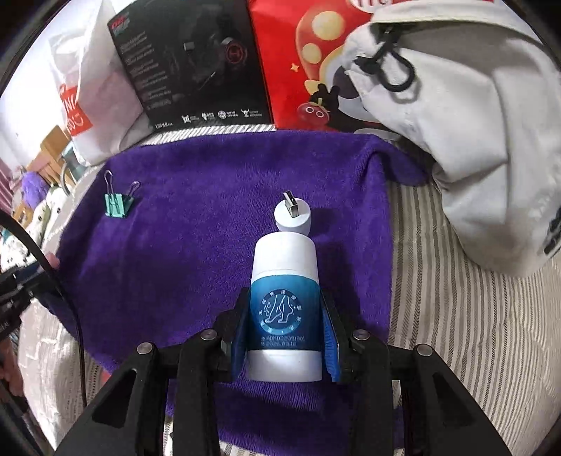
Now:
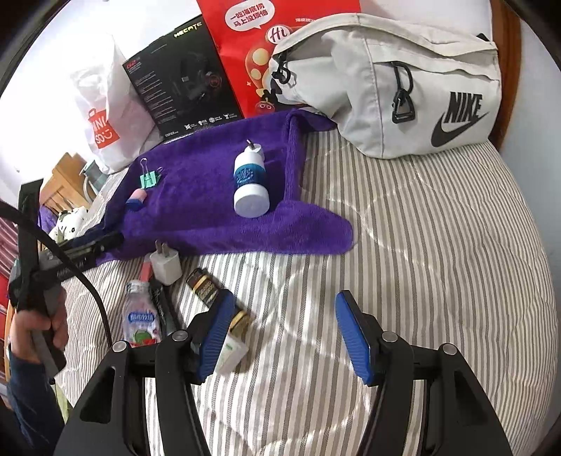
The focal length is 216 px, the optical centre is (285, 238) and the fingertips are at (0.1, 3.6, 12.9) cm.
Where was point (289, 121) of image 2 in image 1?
[367, 161]
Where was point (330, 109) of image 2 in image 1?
[463, 175]
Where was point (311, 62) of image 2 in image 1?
[447, 67]
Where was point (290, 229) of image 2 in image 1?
out of view
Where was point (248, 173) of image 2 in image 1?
[294, 306]
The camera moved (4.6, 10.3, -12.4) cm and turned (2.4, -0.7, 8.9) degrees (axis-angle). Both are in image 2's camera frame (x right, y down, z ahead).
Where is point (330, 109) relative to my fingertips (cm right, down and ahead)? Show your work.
In image 1: (463, 175)
Lens distortion: too large to triangulate
Depth by eye ≈ 21.9 cm
Right of the camera ≈ 5.4 cm
Down from the camera ≈ -15.3 cm
From the fingertips = (right, down, depth) − fingertips = (5.4, -15.3, 21.9) − (0.1, 3.6, 12.9) = (5.3, -18.9, 9.0) cm
If I closed now, would that point be between the fingertips? no
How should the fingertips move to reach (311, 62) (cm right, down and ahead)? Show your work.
In image 1: (447, 67)
Lens distortion: too large to triangulate
Depth by eye ≈ 18.9 cm
Right of the camera ≈ 3.1 cm
Down from the camera ≈ -20.6 cm
From the fingertips = (right, down, depth) − fingertips = (3.1, -20.6, 18.9) − (0.1, 3.6, 12.9) = (3.0, -24.2, 6.0) cm
If I closed now, would that point be between the fingertips? no
